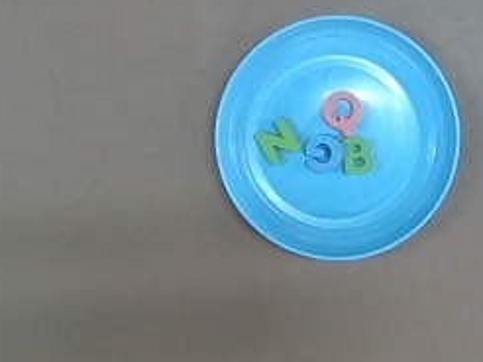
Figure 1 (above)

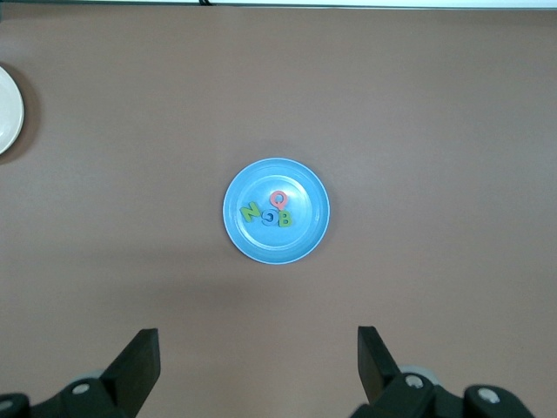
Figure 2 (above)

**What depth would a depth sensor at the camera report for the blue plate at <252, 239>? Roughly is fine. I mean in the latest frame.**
Approx. 64 centimetres.

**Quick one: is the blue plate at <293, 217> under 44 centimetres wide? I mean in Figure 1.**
Yes.

